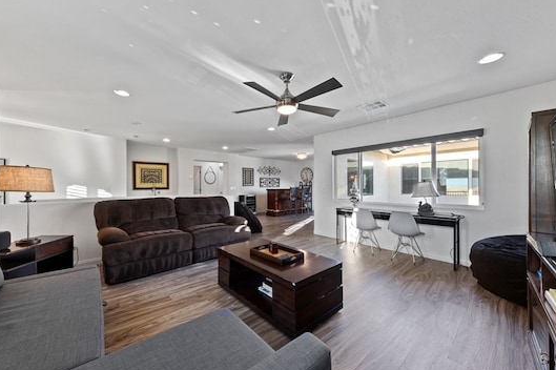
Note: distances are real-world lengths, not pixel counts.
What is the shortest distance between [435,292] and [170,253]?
129 inches

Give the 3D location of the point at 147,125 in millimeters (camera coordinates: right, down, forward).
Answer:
(-2550, -1146, 4296)

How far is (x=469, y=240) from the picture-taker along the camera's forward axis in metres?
3.52

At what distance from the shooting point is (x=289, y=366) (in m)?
0.67

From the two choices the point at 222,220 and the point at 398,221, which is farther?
the point at 222,220

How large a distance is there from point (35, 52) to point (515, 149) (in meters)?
5.37

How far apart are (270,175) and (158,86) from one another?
7.22 meters

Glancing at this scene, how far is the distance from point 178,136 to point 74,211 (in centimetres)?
271

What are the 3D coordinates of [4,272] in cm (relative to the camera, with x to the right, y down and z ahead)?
(-228, 73, 175)

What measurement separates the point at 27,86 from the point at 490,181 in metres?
5.99

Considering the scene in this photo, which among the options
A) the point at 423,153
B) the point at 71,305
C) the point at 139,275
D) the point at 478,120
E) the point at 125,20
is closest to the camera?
the point at 71,305

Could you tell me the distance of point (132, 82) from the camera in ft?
8.21

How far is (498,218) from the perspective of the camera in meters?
3.31

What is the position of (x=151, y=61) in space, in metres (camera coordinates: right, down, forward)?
(-1.19, -1.15, 2.09)

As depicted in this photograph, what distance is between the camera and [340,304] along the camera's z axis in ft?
7.11

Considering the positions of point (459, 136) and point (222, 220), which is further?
point (222, 220)

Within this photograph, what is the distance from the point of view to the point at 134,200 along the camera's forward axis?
356 cm

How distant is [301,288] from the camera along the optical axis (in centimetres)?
180

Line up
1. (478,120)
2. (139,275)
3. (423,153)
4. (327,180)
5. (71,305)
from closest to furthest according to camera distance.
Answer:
(71,305), (139,275), (478,120), (423,153), (327,180)

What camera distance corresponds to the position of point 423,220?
3.83 m

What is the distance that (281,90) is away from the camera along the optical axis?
9.34 feet

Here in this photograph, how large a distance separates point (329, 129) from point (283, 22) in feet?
11.4

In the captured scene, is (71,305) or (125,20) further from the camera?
(125,20)
